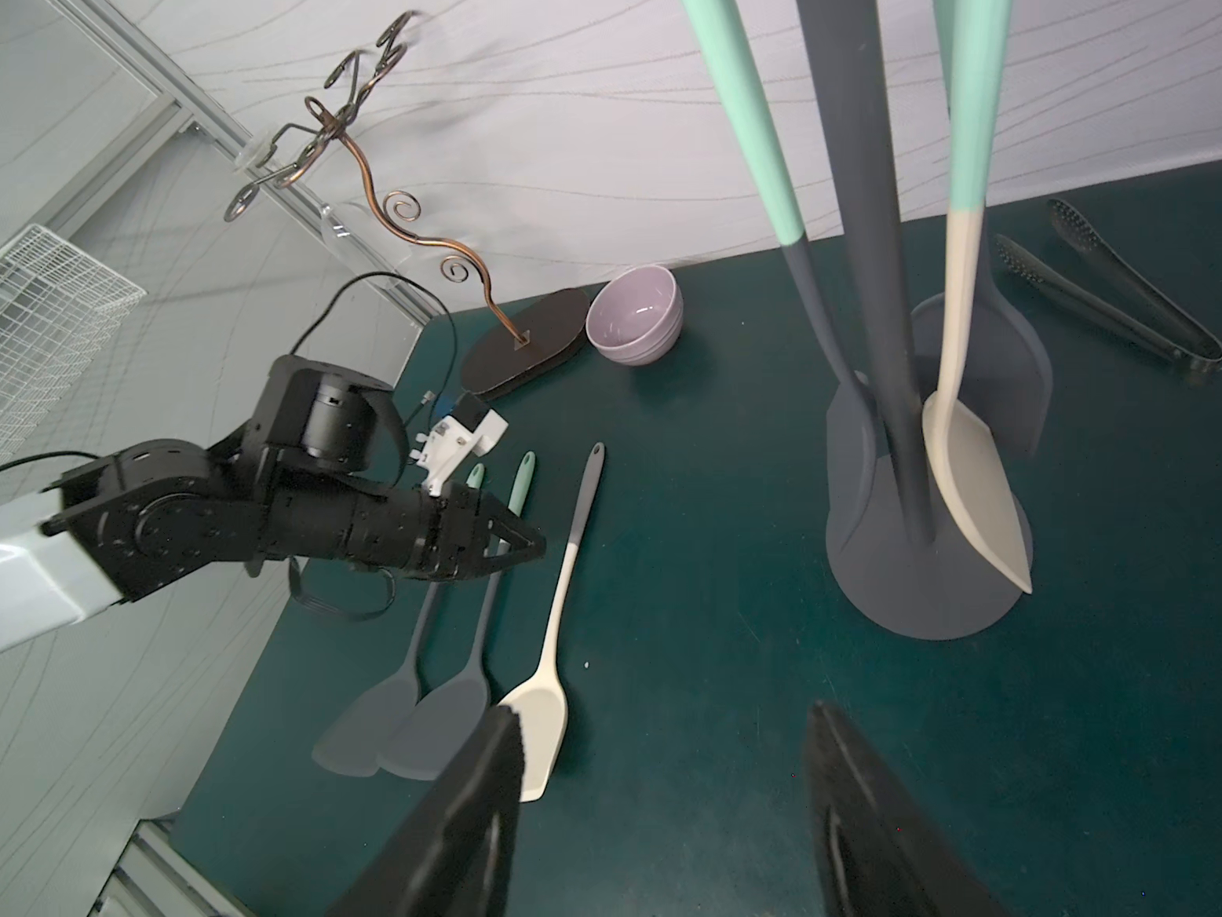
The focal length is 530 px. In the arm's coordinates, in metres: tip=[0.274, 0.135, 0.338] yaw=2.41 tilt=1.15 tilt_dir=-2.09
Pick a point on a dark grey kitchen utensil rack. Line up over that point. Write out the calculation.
Dark grey kitchen utensil rack: at (935, 606)
Where the gripper would land: (879, 824)
Error right in the picture ≈ 0.067 m
Error up in the picture ≈ 0.120 m
Picture right, in the arm's axes = (cos(yaw), sin(yaw)) = (cos(2.41), sin(2.41)) = (-0.744, 0.668)
Picture up, in the arm's axes = (-sin(yaw), cos(yaw)) = (-0.668, -0.744)
Move = error right × picture right + error up × picture up = 0.067 × (-0.744, 0.668) + 0.120 × (-0.668, -0.744) = (-0.130, -0.045) m
Goal = tip + move = (0.274, 0.135) + (-0.130, -0.045) = (0.144, 0.090) m
Distance to move = √((-0.130)² + (-0.045)²) = 0.138 m
Lined up before moving (within 0.02 m)? 0.138 ≥ 0.02, so no
